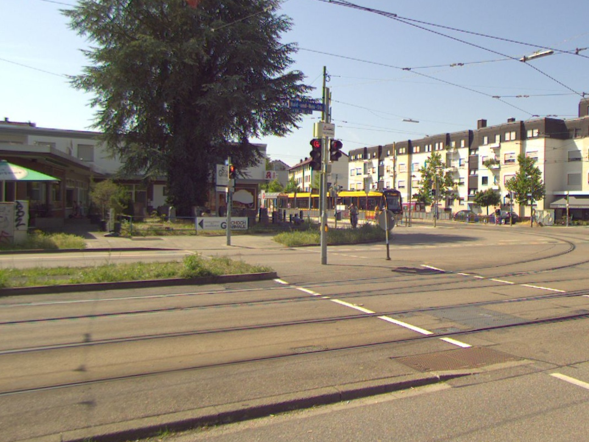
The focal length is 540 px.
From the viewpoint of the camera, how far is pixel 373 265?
12951mm

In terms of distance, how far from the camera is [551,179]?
64522mm

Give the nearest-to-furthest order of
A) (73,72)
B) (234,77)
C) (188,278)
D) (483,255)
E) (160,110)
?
1. (188,278)
2. (483,255)
3. (234,77)
4. (160,110)
5. (73,72)

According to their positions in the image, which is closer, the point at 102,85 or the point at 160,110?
the point at 102,85

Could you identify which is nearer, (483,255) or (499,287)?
(499,287)

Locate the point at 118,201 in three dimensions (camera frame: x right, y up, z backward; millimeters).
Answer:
(-7784, 870, -25389)

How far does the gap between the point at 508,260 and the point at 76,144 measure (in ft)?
132

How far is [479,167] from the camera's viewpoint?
241ft

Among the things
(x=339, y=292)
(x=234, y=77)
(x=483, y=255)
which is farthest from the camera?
(x=234, y=77)

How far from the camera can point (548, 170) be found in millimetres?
64189

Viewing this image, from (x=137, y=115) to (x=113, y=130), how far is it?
5.42 feet

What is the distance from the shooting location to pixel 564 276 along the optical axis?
447 inches

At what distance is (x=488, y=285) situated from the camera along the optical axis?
397 inches

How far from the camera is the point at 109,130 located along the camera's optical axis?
33.0m

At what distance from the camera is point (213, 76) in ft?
113

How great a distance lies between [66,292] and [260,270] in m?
3.71

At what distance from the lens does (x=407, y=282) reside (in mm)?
10522

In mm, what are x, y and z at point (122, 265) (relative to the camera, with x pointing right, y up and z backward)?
(-3296, -825, -11087)

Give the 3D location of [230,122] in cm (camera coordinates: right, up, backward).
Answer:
(-411, 620, -3592)

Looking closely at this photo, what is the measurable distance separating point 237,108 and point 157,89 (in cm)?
496

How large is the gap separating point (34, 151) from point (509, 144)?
57.2 metres

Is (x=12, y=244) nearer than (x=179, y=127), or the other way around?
(x=12, y=244)

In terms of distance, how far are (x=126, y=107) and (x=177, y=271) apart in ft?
95.9
